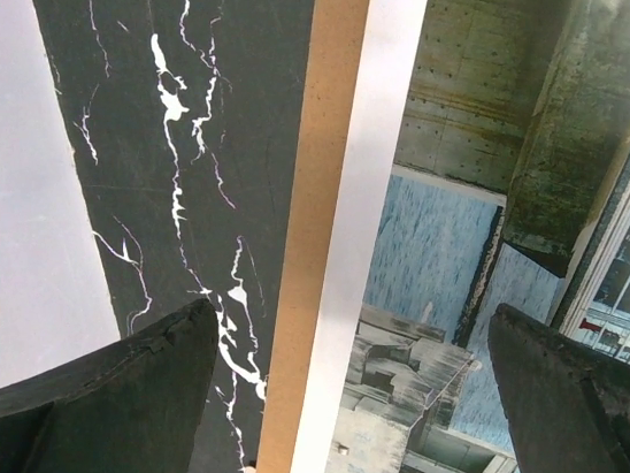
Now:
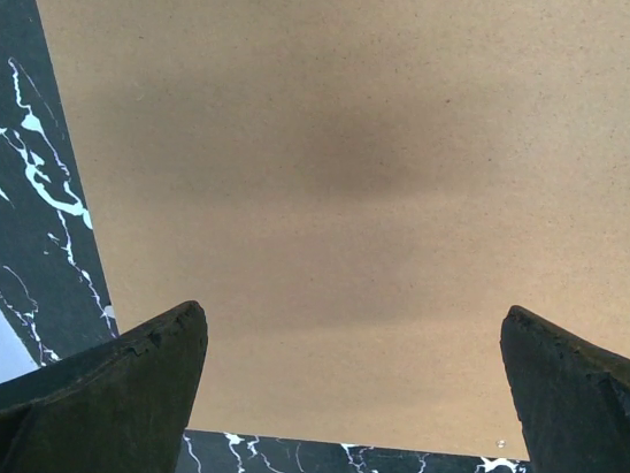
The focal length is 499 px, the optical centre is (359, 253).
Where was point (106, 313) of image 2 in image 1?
[246, 470]
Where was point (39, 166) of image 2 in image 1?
[231, 331]
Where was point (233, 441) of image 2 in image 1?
out of view
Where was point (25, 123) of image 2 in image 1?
[232, 293]
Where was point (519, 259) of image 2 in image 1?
out of view
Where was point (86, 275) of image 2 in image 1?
[239, 433]
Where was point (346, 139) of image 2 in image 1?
hidden
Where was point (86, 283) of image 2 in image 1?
[237, 439]
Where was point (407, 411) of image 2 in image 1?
out of view
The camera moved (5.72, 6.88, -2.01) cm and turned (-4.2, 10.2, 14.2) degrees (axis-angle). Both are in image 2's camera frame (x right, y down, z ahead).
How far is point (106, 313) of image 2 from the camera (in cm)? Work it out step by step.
In image 1: (246, 470)
Lens distortion: small
With the camera's turn undone = (246, 470) rotated by (4.2, -10.2, -14.2) degrees = (209, 469)
Shift in y = 469 - 313 = 156 px
Pixels from centre = 469 - 253 = 216 px
Depth = (focal length * move down - pixels from centre * move ahead) / shift = (499 * 6.88 - 216 * (-2.01)) / 156 = (3433.12 - (-434.16)) / 156 = 3867.28 / 156 = 24.8 cm
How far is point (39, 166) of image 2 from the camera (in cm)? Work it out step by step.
In image 1: (231, 331)
Lens distortion: small
With the camera's turn undone = (231, 331) rotated by (4.2, -10.2, -14.2) degrees = (154, 339)
Shift in y = 339 - 166 = 173 px
Pixels from centre = 339 - 253 = 86 px
Depth = (focal length * move down - pixels from centre * move ahead) / shift = (499 * 6.88 - 86 * (-2.01)) / 173 = (3433.12 - (-172.86)) / 173 = 3605.98 / 173 = 20.8 cm
